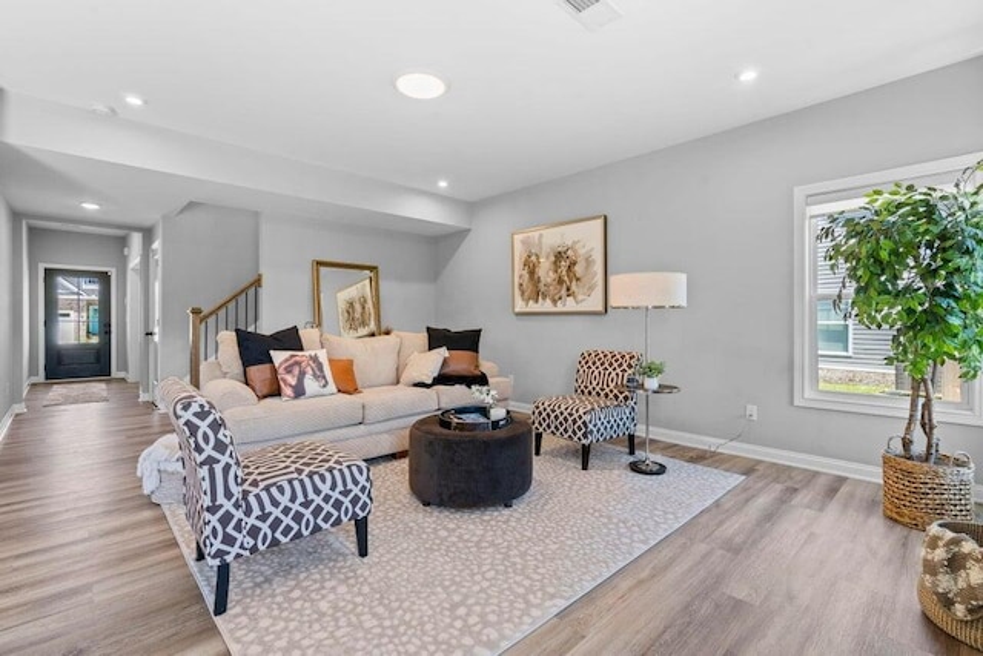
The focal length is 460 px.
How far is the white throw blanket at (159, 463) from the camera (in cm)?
286.3
